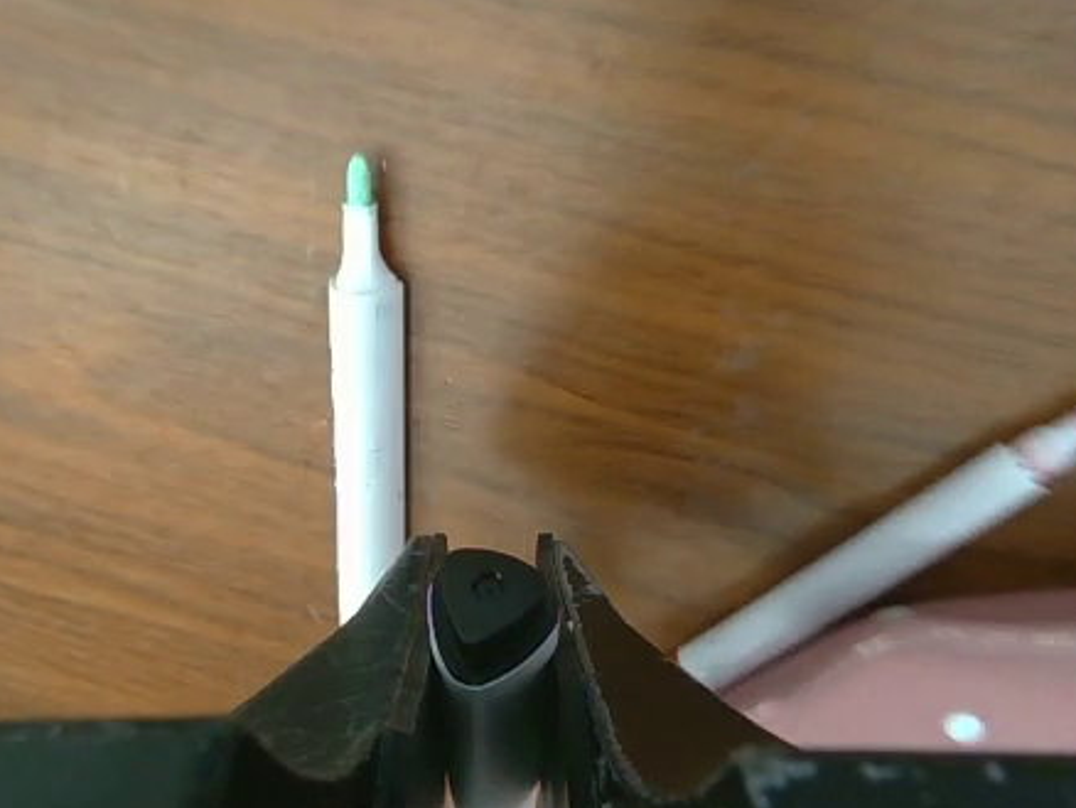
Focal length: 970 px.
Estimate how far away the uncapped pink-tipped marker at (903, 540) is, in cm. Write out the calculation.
Real size ≈ 1.1 cm
Endpoints: (887, 513), (923, 572)
Apparent size = √((923 - 887)² + (572 - 513)²) = 69 px
Depth = focal length × real size / apparent size = 970 × 1.1 / 69 = 15.5 cm
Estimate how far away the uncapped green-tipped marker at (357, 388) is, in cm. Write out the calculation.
Real size ≈ 1.4 cm
Endpoints: (330, 389), (408, 387)
Apparent size = √((408 - 330)² + (389 - 387)²) = 78 px
Depth = focal length × real size / apparent size = 970 × 1.4 / 78 = 17.4 cm
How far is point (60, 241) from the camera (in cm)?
17.7
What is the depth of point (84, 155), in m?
0.169
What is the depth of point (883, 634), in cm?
15.1
